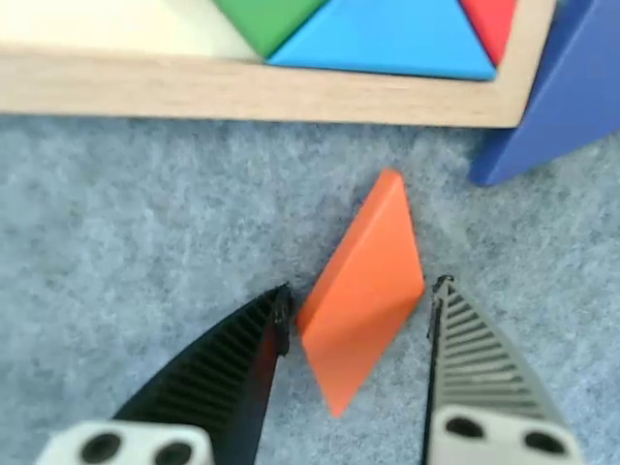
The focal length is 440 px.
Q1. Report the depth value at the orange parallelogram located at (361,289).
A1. approximately 0.105 m

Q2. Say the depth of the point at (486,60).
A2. approximately 0.086 m

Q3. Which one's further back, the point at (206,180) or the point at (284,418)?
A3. the point at (284,418)

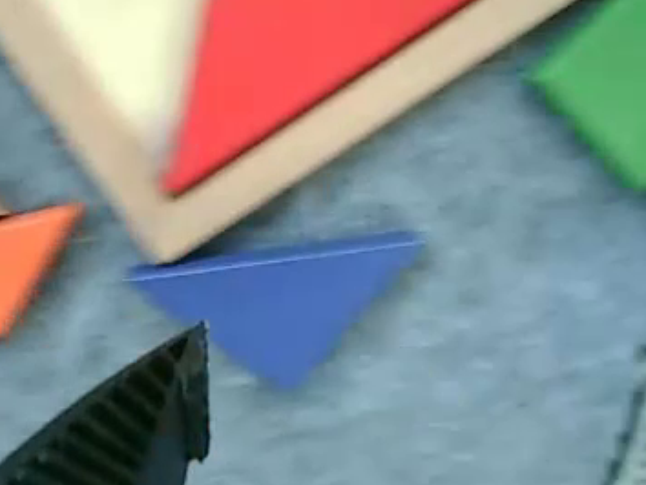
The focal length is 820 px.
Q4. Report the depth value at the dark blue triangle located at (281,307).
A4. approximately 0.182 m

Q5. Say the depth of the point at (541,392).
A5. approximately 0.198 m

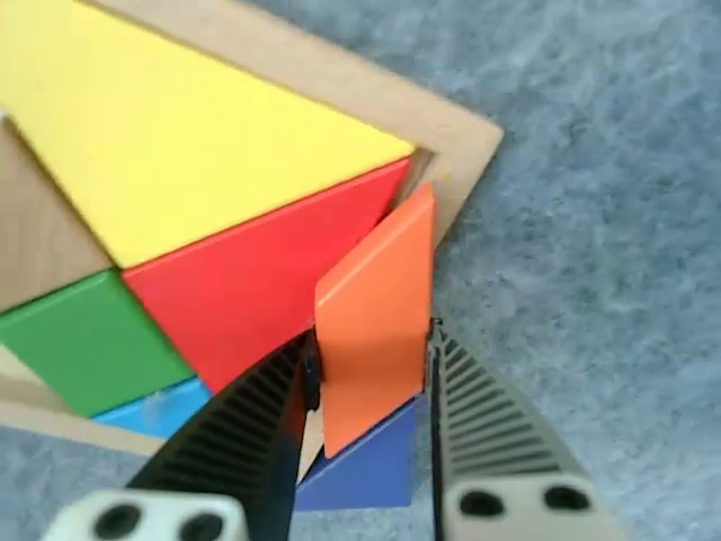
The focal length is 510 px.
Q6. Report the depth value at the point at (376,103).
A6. approximately 0.099 m

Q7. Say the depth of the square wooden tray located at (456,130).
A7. approximately 0.102 m

